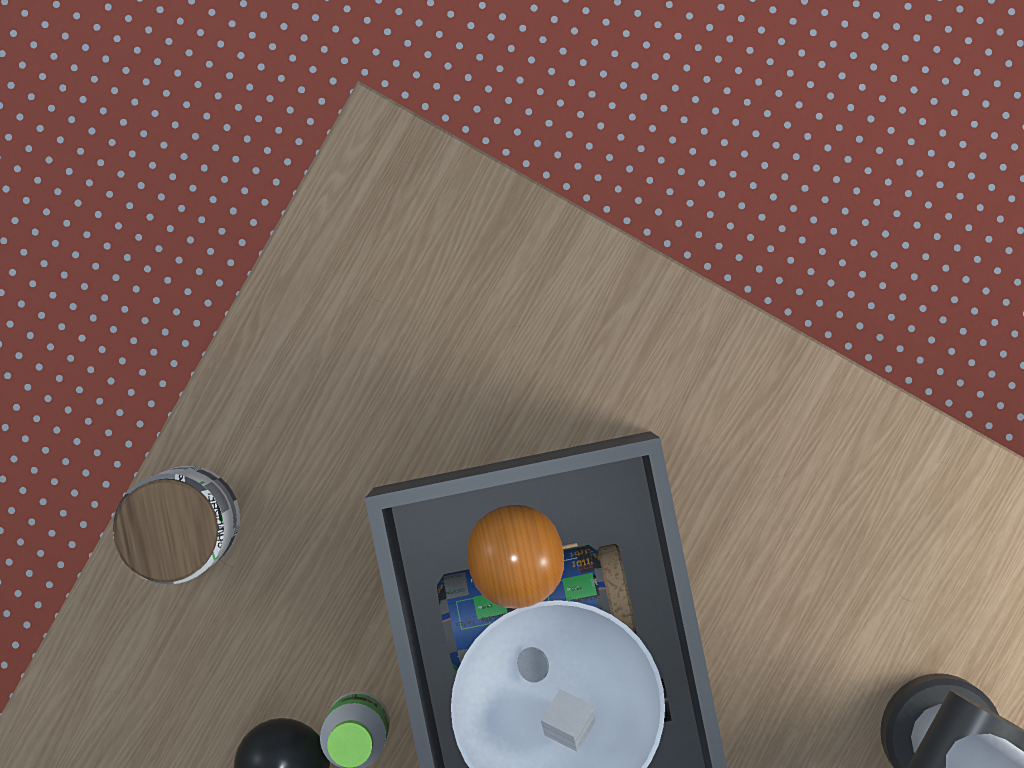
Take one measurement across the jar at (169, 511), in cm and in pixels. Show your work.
Actual size ≈ 7.0 cm
Edge pixels: (152, 476), (200, 572)
Size in pixels = √((200 - 152)² + (572 - 476)²) = 107 px
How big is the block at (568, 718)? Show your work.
Actual size ≈ 3.2 cm
Edge pixels: (557, 741), (578, 699)
Size in pixels = √((578 - 557)² + (741 - 699)²) = 47 px
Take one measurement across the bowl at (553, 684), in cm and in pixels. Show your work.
Actual size ≈ 13.9 cm
Edge pixels: (454, 684), (661, 684)
Size in pixels = 661 - 454 = 207 px
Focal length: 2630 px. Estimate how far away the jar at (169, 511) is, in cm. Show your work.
Depth = focal length × actual size / size in pixels = 2630 × 7.0 / 107 = 172.1 cm
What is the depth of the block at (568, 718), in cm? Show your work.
Depth = focal length × actual size / size in pixels = 2630 × 3.2 / 47 = 179.1 cm
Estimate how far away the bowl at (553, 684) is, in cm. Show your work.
Depth = focal length × actual size / size in pixels = 2630 × 13.9 / 207 = 176.6 cm
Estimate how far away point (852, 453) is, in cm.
186.3
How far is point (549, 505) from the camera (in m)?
1.86
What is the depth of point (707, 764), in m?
1.81
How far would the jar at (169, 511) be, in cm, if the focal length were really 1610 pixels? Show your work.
Depth = focal length × actual size / size in pixels = 1610 × 7.0 / 107 = 105.3 cm
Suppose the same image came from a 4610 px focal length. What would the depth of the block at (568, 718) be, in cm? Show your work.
Depth = focal length × actual size / size in pixels = 4610 × 3.2 / 47 = 313.9 cm
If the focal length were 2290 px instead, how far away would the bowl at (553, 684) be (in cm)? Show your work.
Depth = focal length × actual size / size in pixels = 2290 × 13.9 / 207 = 153.8 cm
